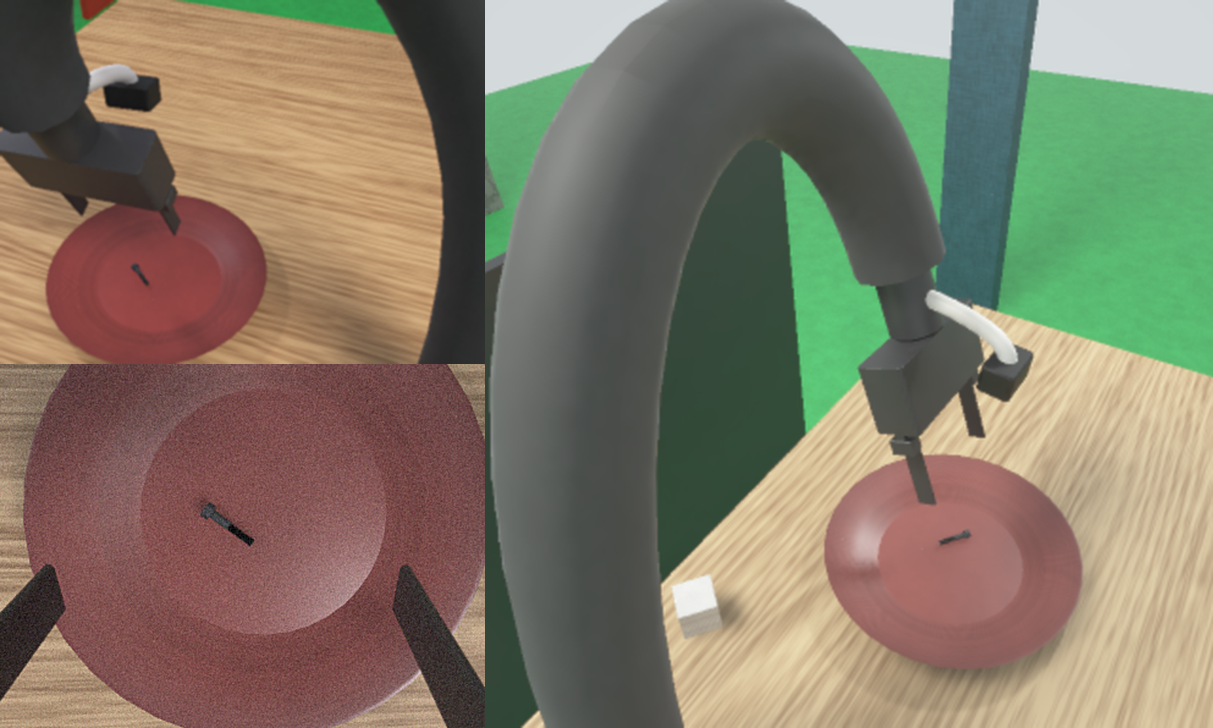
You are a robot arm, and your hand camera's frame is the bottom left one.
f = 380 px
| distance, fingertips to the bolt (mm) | 94 |
